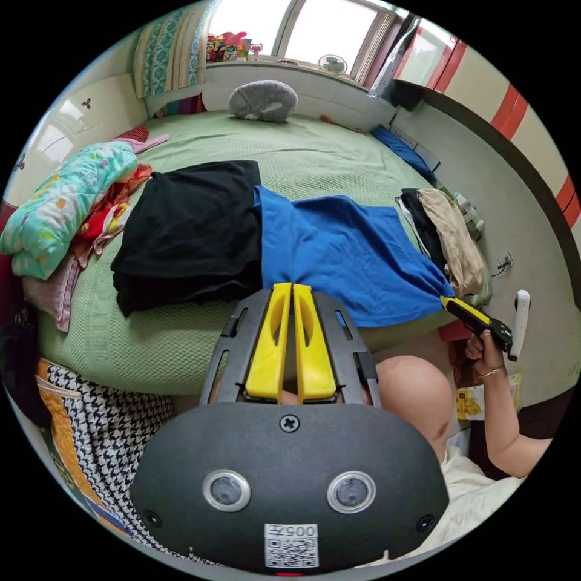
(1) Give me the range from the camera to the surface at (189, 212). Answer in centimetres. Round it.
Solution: 32
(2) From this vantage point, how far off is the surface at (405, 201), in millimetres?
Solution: 592
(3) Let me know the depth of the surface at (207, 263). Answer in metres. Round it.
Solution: 0.30
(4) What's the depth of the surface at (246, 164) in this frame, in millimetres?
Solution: 454
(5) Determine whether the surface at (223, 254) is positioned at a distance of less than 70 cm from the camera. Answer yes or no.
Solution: Yes.
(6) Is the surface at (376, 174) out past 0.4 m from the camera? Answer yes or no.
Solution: Yes.
